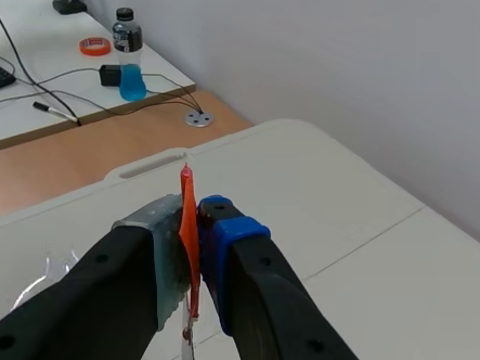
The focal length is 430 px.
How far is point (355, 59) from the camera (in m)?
0.733
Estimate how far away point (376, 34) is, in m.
0.683
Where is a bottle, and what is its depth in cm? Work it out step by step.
Position in the image: (128, 41)
Edges: (124, 7), (134, 100)
Size in pixels = sqrt((134 - 124)^2 + (100 - 7)^2) = 94 px
Real size: about 22.3 cm
Depth = focal length * real size / size in pixels = 430 * 22.3 / 94 = 102.0 cm
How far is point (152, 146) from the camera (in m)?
0.976
